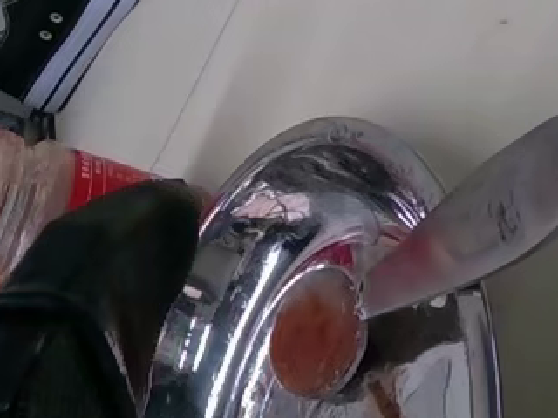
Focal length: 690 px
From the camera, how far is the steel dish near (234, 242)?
0.198 m
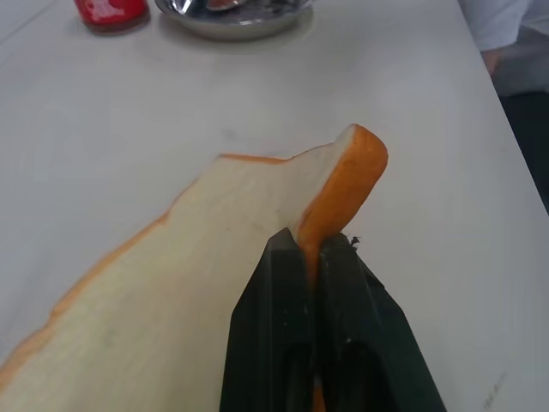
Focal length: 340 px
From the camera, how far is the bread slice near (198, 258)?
0.136 m
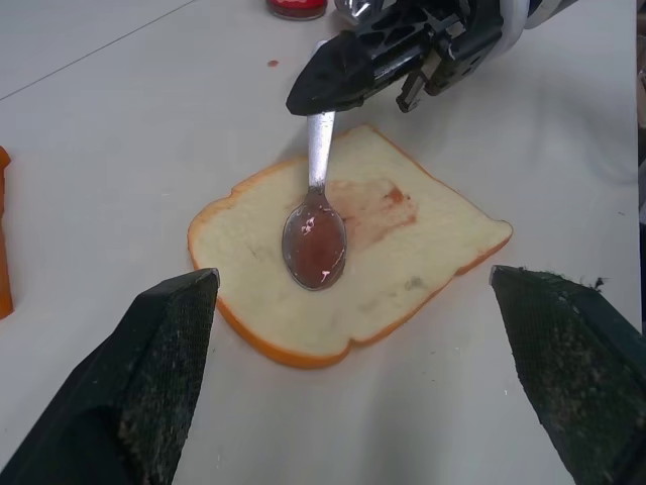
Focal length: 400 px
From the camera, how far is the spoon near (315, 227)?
0.180 m
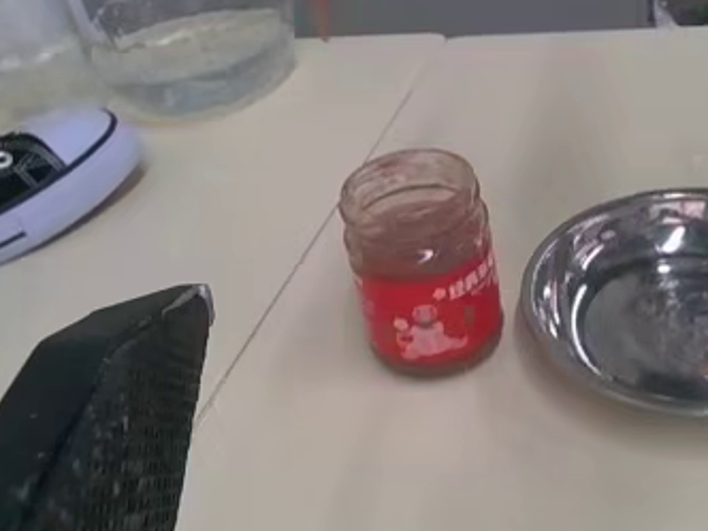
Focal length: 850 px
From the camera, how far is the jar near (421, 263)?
0.313 m
